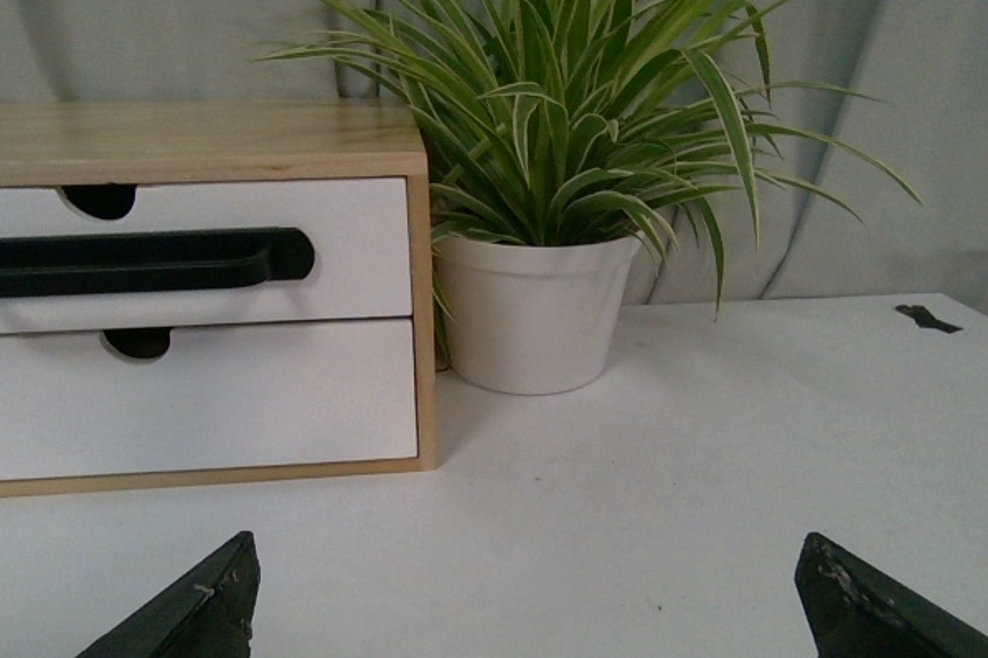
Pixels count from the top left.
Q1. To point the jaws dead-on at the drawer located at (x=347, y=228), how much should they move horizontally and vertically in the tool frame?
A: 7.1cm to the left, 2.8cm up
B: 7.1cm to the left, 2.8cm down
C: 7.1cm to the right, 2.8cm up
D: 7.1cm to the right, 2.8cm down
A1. B: 7.1cm to the left, 2.8cm down

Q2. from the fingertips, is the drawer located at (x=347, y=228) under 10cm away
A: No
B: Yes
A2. A: No

